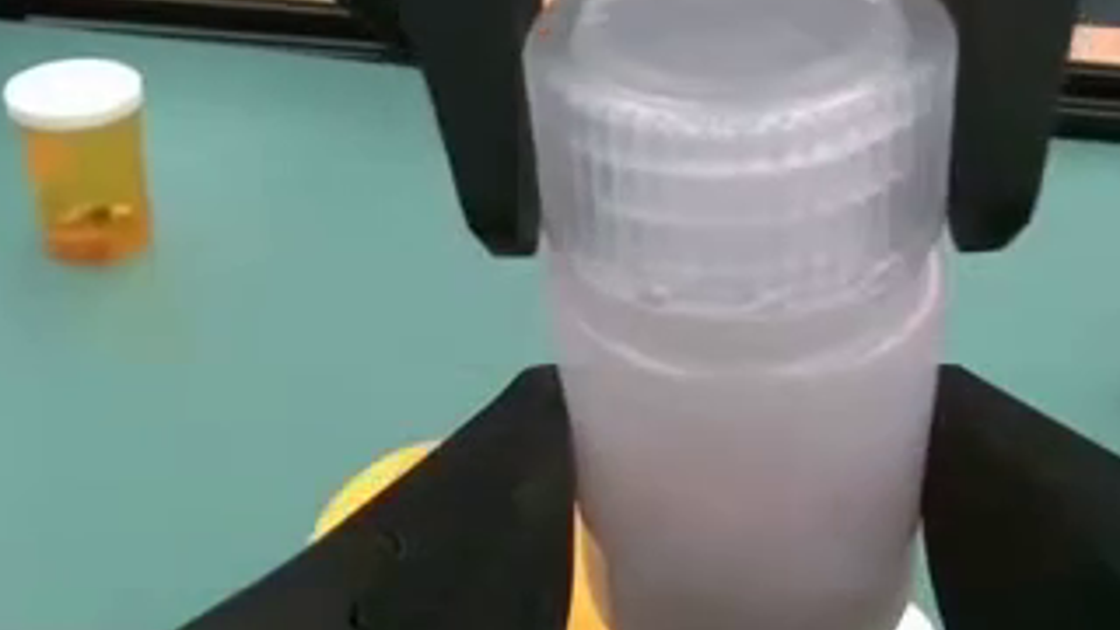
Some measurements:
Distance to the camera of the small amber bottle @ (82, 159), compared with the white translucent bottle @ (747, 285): farther.
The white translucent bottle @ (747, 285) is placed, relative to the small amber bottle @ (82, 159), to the right in this shot.
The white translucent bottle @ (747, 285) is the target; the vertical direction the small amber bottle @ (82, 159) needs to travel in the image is down.
